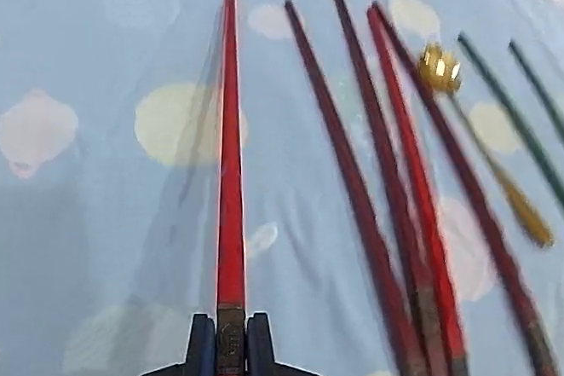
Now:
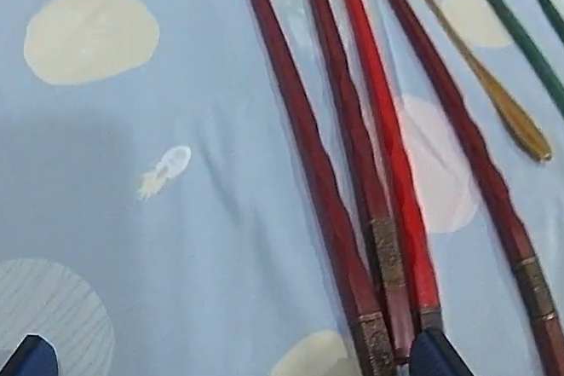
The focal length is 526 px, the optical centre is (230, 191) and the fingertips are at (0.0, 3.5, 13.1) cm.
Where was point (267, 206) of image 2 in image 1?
[339, 276]
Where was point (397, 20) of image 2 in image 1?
[434, 129]
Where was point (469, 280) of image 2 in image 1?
[488, 338]
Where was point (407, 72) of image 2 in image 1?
[442, 173]
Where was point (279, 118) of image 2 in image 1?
[344, 206]
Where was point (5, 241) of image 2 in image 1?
[125, 290]
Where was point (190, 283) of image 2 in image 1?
[280, 331]
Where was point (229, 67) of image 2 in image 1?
[305, 161]
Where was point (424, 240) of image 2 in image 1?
[454, 306]
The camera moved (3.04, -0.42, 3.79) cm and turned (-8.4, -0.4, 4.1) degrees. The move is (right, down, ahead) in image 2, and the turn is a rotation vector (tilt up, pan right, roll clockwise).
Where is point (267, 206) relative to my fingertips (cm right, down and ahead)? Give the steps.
In image 1: (339, 276)
Lens distortion: small
Corrected for the turn = (339, 276) rotated by (8.4, 0.4, -4.1) degrees = (345, 190)
Parallax in x = 345 - 267 = 78 px
Pixels from centre = 345 - 230 = 115 px
Depth = (focal length · move right - pixels from centre · move ahead) / parallax = (526 · 3.04 - 115 · 3.79) / 78 = (1599.04 - 435.85) / 78 = 1163.19 / 78 = 14.9 cm
Right of the camera = (x - centre x) · depth / focal length = (267 - 230) · 14.9 / 526 = 1.0 cm
Down from the camera = (y - centre y) · depth / focal length = (206 - 191) · 14.9 / 526 = 0.4 cm
From the fingertips = (right, down, depth) - fingertips = (1.0, 0.4, 14.9) - (0.0, 3.5, 13.1) = (1.0, -3.1, 1.8) cm
Is that point where the fingertips would close? no
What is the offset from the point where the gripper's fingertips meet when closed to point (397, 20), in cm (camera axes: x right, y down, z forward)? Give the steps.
In image 1: (434, 129)
Lens distortion: too large to triangulate
Depth ≈ 18.8 cm
Right of the camera ≈ 6.5 cm
Down from the camera ≈ -6.6 cm
From the fingertips = (right, down, depth) - fingertips = (6.5, -6.6, 18.8) - (0.0, 3.5, 13.1) = (6.5, -10.1, 5.7) cm
Is that point where the fingertips would close? no
